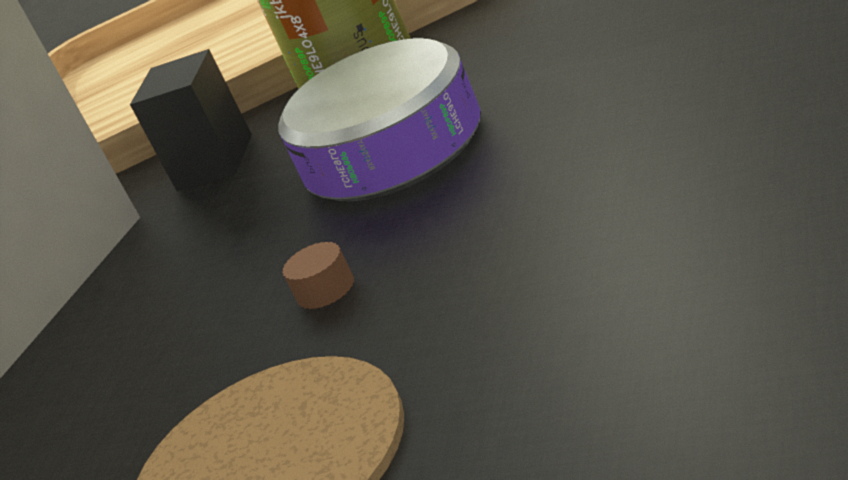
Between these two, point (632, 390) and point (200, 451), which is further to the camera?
point (200, 451)

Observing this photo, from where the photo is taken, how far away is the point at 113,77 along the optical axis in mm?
847

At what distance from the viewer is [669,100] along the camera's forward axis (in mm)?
568

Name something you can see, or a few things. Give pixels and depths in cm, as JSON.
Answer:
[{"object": "can", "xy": [380, 120], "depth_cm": 57.3}, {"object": "cap", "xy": [318, 275], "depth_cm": 52.8}]

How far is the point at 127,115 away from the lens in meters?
0.782

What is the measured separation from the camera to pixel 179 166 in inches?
26.34

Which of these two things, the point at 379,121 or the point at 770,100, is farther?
the point at 379,121

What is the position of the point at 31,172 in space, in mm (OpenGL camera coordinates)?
(-171, 29, -610)

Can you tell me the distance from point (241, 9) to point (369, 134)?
32.1 cm

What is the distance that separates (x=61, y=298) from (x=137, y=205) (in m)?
0.078

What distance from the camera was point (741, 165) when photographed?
0.507 metres

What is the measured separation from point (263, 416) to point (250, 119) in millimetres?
270

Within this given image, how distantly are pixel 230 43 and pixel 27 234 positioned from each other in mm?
249

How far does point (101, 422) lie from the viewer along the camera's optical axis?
20.66 inches

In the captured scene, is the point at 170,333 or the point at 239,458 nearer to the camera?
the point at 239,458

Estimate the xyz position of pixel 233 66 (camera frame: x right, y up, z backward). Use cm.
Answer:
(-10.7, 9.7, -78.4)

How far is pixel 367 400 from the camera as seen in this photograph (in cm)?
46.5

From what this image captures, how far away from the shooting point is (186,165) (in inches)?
26.32
